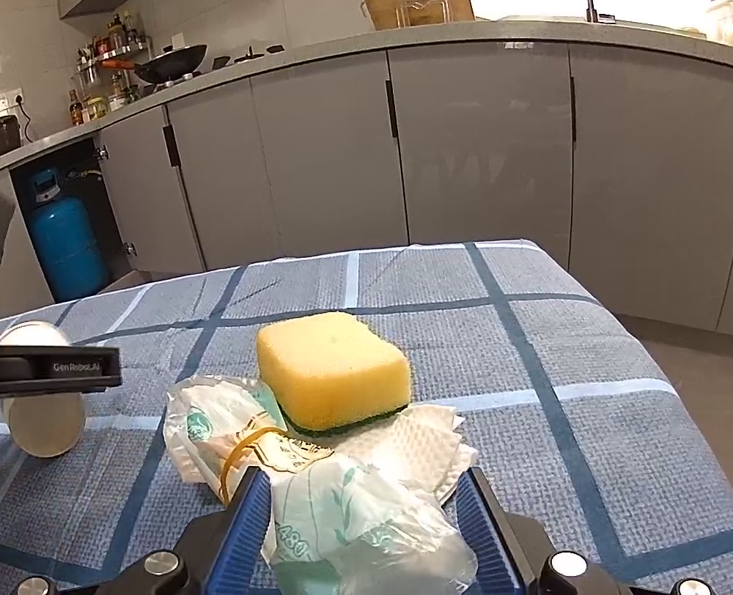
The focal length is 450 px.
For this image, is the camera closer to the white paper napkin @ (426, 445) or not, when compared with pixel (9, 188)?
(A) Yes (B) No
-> (A) Yes
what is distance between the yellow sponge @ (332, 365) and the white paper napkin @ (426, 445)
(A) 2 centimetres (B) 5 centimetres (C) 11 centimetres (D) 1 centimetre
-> (B) 5 centimetres
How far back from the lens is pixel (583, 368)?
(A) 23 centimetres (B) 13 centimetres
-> (A) 23 centimetres
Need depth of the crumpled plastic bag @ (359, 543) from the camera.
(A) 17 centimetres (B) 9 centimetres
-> (B) 9 centimetres
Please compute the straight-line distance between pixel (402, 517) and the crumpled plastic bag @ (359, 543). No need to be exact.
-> 1 centimetre
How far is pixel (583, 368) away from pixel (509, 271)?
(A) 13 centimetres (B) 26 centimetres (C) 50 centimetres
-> (A) 13 centimetres
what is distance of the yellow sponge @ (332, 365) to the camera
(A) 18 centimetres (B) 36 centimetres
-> (A) 18 centimetres
